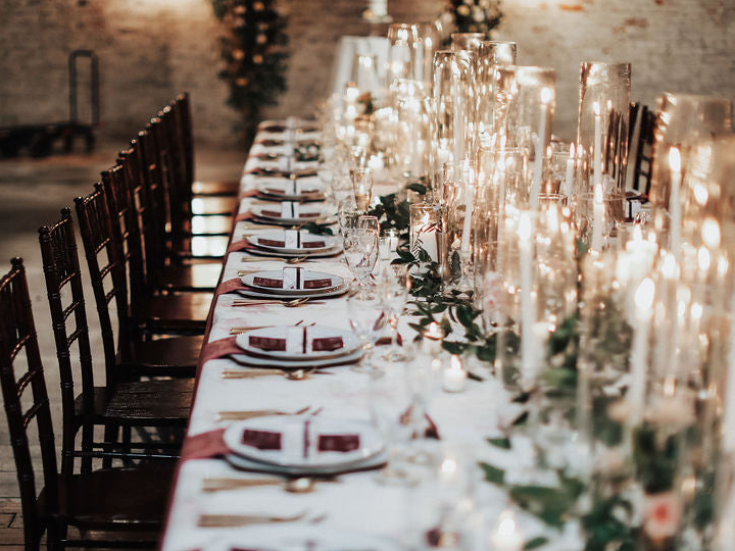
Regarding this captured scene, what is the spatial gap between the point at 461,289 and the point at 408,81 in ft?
5.19

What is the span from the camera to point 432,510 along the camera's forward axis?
1169 mm

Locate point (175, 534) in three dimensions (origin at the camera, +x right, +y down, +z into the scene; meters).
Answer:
(-0.27, 0.36, 1.41)

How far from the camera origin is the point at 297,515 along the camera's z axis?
4.79ft

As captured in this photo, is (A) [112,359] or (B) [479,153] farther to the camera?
(A) [112,359]

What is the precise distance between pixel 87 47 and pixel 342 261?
8.57 meters

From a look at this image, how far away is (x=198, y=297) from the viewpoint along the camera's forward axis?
149 inches

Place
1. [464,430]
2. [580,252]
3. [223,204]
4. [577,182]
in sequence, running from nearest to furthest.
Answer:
1. [464,430]
2. [580,252]
3. [577,182]
4. [223,204]

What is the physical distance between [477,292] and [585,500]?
3.32ft

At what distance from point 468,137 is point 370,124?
141cm

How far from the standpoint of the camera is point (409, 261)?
8.42 ft

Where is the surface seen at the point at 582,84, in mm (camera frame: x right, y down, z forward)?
(619, -552, 2978)

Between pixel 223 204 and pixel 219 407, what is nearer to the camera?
pixel 219 407

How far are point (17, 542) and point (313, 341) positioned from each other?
128 centimetres

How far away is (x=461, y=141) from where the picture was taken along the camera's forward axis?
133 inches

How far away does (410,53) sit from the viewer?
193 inches

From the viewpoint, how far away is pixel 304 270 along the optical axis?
2.71m

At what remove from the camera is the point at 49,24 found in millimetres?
10629

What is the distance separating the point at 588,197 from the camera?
268 centimetres

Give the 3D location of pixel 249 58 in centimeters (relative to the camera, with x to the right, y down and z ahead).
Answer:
(-113, -208, 974)

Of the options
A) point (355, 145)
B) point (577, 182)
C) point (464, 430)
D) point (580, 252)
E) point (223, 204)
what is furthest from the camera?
point (223, 204)

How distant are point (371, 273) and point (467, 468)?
1306mm

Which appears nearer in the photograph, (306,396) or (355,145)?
(306,396)
